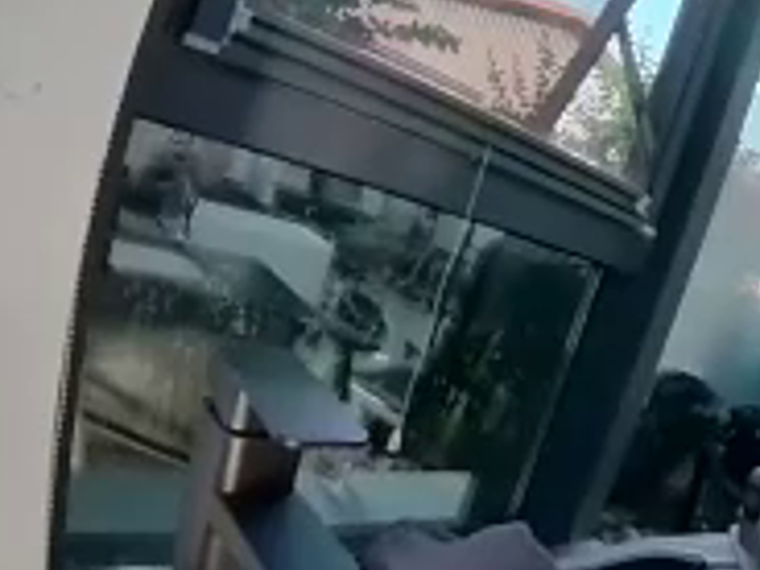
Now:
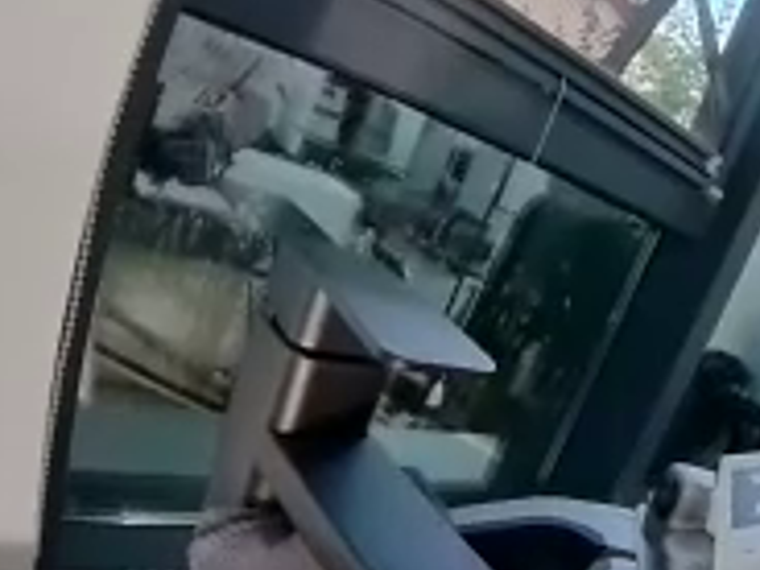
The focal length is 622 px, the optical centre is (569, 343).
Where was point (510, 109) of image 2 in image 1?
[440, 177]
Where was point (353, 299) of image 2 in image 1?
[268, 394]
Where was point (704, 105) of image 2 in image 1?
[632, 149]
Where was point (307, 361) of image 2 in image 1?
[239, 440]
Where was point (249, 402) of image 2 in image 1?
[201, 471]
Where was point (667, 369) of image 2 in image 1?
[617, 400]
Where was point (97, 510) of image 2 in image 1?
[93, 567]
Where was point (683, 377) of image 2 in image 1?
[634, 406]
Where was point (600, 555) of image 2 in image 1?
moved
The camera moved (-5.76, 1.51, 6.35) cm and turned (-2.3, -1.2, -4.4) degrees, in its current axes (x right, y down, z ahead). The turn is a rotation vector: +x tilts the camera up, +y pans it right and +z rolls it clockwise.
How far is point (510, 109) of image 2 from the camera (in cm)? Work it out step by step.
Match in image 1: (440, 177)
Lens distortion: too large to triangulate
Depth by eye ≈ 64.2 cm
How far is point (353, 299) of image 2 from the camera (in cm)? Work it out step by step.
Match in image 1: (268, 394)
Lens distortion: too large to triangulate
Depth by eye ≈ 19.3 cm
